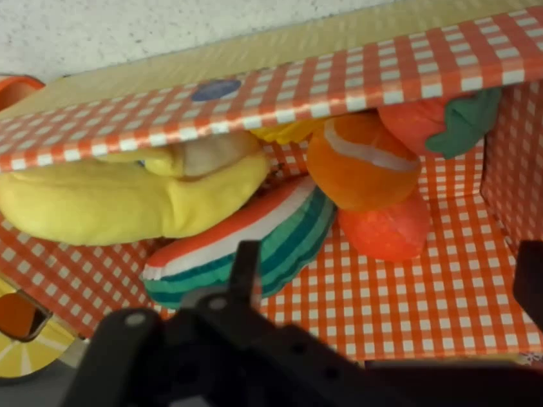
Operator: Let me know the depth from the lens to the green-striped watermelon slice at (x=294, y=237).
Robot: About 253 millimetres.
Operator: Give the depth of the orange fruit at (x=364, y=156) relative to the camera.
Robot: About 219 millimetres.
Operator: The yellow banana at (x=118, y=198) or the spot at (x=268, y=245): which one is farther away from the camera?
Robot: The spot at (x=268, y=245).
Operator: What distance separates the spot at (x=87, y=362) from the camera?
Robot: About 97 millimetres.
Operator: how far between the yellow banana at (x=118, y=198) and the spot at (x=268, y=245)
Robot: About 80 millimetres.
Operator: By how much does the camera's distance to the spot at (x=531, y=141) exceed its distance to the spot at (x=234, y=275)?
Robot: About 65 millimetres.
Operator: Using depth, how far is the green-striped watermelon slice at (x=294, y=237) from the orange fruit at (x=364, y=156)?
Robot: About 61 millimetres.
